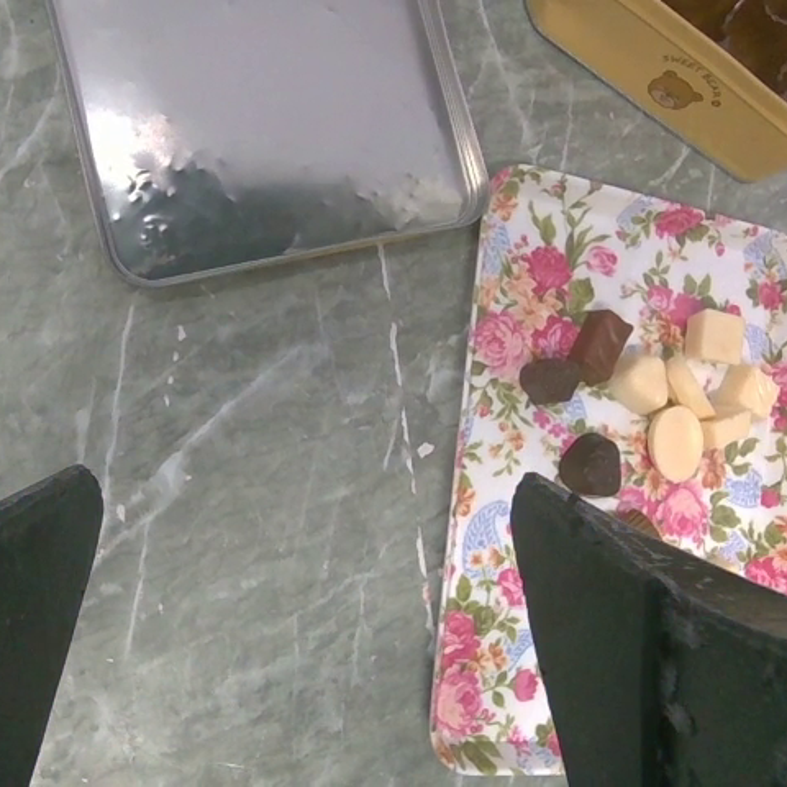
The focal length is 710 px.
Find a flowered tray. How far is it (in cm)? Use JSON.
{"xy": [586, 245], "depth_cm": 37.6}
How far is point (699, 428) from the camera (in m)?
0.368
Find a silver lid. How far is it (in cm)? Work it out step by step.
Location: (277, 138)
Edge pixels: (80, 148), (455, 74)
Size in pixels = sqrt((455 - 80)**2 + (148 - 74)**2) = 382 px
Actual size ~ 18.8 cm
Depth = focal length * actual size / size in pixels = 710 * 18.8 / 382 = 34.9 cm
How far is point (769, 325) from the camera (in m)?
0.410
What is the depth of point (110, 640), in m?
0.302
